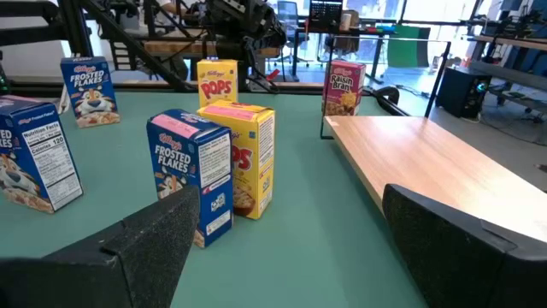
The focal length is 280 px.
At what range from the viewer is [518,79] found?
324.1 centimetres

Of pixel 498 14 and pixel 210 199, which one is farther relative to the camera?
pixel 498 14

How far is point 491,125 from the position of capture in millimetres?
3294

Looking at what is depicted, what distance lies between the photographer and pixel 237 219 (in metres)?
0.319

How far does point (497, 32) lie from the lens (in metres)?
3.411

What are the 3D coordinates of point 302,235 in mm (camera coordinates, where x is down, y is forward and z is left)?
(86, 298, -34)

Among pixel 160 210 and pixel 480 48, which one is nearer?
pixel 160 210

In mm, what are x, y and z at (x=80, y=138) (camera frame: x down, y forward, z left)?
(-31, 497, 344)

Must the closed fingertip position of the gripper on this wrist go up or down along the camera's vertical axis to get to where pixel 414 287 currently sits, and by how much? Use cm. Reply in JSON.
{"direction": "down", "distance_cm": 10.0}

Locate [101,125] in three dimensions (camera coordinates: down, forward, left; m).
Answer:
(-0.060, 0.551, 0.340)

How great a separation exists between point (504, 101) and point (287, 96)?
473.8 cm

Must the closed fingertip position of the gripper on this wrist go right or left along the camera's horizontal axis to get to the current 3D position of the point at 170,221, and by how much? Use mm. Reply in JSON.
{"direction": "left", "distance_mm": 40}

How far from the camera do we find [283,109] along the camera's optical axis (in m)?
0.658

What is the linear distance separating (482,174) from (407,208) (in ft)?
1.058

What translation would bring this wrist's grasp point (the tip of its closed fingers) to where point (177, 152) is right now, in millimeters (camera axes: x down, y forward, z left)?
(-21, 140, 95)

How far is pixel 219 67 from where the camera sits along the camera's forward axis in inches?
21.41

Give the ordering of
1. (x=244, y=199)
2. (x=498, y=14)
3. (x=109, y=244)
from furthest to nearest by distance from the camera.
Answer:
1. (x=498, y=14)
2. (x=244, y=199)
3. (x=109, y=244)

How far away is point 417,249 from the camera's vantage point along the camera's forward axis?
86mm

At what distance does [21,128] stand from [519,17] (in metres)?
4.560

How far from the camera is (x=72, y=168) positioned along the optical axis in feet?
1.078

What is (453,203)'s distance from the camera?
0.280 m

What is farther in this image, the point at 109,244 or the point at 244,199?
the point at 244,199

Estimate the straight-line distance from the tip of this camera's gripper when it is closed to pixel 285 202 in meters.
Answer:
0.243

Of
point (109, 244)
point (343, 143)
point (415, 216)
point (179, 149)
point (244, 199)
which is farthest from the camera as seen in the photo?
point (343, 143)

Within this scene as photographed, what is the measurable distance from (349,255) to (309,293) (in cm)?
6.2

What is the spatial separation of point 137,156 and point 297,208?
273mm

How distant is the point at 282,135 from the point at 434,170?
267mm
